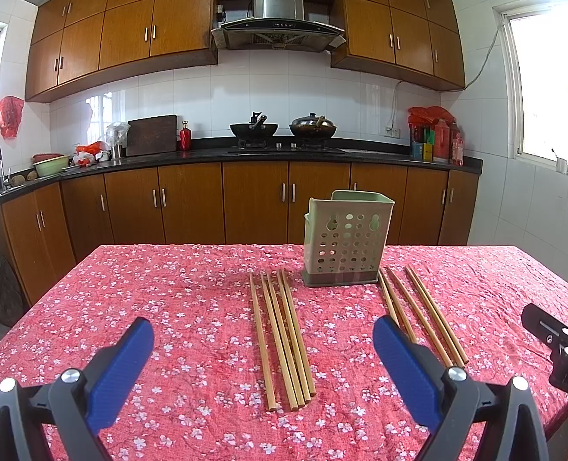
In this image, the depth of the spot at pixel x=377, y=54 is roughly 1.5 meters.
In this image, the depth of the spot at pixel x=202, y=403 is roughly 0.2 meters.
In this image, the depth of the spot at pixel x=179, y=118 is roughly 1.8 meters.
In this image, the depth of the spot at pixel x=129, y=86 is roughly 1.7 meters.
